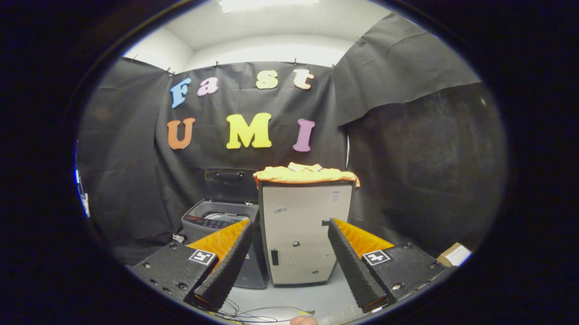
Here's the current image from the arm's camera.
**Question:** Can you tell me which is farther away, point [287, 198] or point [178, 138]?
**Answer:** Point [178, 138] is the more distant one.

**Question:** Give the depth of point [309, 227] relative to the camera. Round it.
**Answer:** Close to 57 cm.

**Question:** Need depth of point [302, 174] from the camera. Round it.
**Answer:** Maybe 60 cm.

